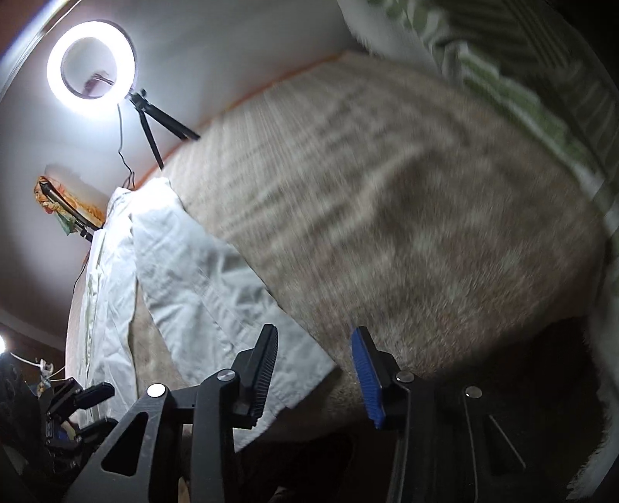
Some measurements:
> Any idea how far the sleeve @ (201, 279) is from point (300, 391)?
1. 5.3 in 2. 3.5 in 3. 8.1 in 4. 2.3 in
1
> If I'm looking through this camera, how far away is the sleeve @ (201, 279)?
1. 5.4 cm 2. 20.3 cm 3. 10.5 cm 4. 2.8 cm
2
